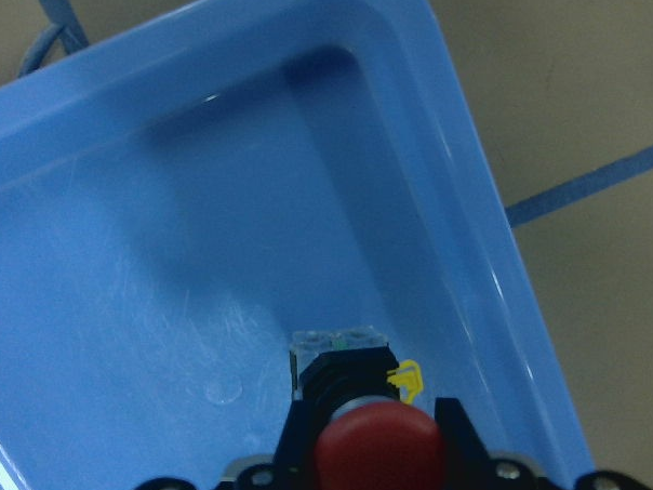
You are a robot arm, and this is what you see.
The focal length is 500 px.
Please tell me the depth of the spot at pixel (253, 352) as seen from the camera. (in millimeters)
about 214 millimeters
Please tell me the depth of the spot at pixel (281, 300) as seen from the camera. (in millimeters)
about 210 millimeters
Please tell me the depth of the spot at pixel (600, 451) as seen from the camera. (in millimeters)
about 245 millimeters
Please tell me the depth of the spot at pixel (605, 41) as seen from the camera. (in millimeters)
about 209 millimeters
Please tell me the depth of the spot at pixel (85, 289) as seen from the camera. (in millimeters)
about 205 millimeters
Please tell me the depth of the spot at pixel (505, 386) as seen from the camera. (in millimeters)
about 222 millimeters
